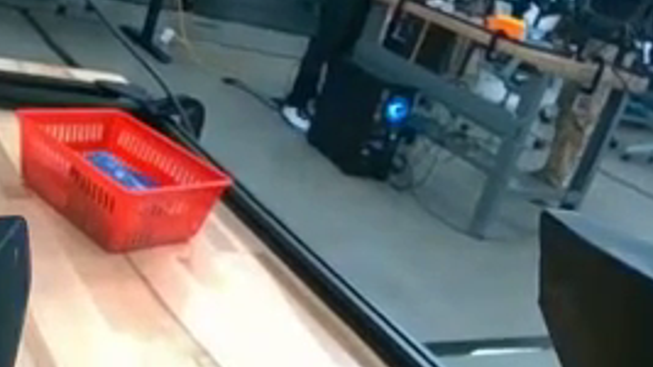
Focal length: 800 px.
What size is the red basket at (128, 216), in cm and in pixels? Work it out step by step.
Physical span ≈ 16.9 cm
Edge pixels: (17, 118), (195, 231)
Span in the image = √((195 - 17)² + (231 - 118)²) = 211 px
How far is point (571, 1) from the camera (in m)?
3.488
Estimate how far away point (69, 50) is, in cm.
403.8
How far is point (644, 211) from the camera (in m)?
4.036
